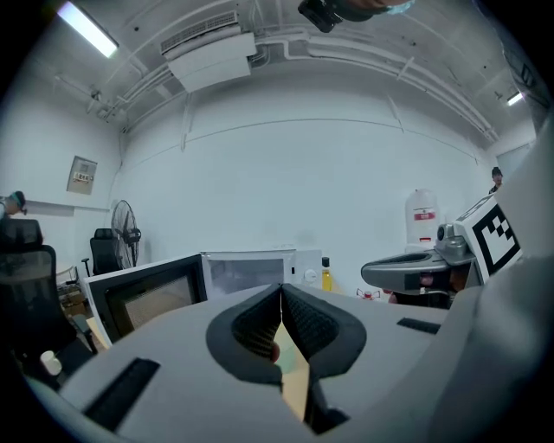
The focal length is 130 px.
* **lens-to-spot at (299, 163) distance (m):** 1.094
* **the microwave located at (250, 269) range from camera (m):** 0.683
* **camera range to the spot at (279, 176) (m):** 1.100
